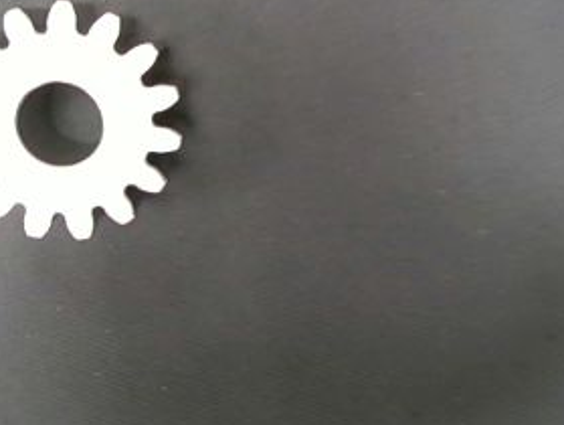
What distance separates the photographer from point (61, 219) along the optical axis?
175 mm

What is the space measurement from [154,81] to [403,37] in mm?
55

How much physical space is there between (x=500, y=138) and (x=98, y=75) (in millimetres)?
90

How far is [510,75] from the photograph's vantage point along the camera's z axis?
17.3cm

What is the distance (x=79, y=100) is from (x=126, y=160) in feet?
0.079

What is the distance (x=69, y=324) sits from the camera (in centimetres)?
18.1

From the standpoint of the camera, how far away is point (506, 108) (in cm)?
17.5

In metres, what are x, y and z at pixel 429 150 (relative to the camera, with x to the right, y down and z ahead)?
(0.033, -0.014, 0.176)

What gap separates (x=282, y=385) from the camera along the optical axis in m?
0.188

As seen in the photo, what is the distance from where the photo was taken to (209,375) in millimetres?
186

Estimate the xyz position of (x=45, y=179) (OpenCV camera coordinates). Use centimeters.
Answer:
(-4.4, -0.6, 14.6)

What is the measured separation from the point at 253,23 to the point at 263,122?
0.021m

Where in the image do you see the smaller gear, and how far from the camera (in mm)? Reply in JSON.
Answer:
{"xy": [59, 118], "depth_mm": 161}

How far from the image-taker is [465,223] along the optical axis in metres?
0.181

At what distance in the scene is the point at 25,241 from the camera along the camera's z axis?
175 mm
